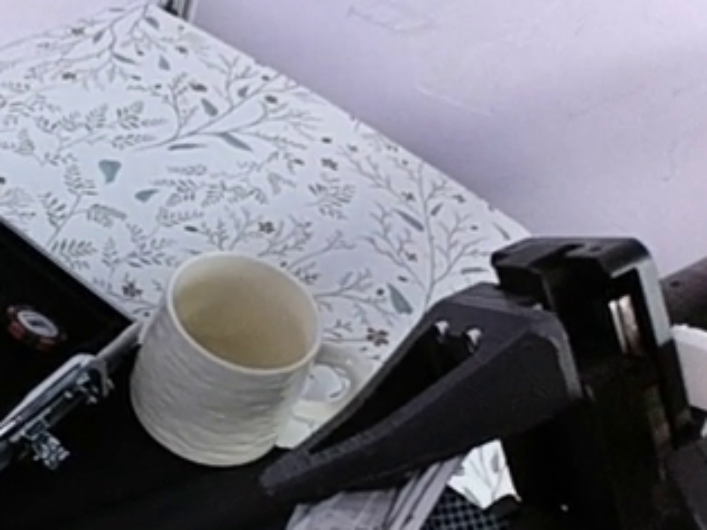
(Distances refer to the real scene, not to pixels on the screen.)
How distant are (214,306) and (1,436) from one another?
145mm

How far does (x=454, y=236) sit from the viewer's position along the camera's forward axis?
69.5 centimetres

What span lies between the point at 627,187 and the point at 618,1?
0.191 m

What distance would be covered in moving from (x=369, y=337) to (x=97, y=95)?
331 millimetres

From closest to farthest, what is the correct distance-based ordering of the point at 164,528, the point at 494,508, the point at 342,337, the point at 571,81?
the point at 494,508
the point at 164,528
the point at 342,337
the point at 571,81

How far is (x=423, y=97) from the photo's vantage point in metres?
0.820

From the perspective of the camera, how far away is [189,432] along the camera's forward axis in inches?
15.97

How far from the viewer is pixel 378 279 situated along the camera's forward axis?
0.608 meters

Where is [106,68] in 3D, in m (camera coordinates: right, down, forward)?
(-0.231, -0.192, 0.690)

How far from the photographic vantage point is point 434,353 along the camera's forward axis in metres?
0.205

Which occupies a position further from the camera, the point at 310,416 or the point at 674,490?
the point at 310,416

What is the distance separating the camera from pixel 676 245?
765mm

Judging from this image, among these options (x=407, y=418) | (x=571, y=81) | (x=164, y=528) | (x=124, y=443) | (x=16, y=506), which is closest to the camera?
(x=407, y=418)

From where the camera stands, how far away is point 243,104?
2.382ft

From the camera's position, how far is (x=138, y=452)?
1.334 feet

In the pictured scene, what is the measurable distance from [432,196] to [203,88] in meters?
0.243

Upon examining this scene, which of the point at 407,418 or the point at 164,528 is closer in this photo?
the point at 407,418

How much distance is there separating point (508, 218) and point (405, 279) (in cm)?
18.6

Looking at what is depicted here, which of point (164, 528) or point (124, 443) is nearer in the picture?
point (164, 528)

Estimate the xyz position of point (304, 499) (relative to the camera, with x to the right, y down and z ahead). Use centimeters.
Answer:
(-1.1, 5.4, 17.0)

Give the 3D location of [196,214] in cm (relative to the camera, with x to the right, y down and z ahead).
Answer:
(-12.1, -4.0, 58.1)

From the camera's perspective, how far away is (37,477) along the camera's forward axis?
1.215 feet

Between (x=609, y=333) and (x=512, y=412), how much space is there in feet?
0.105
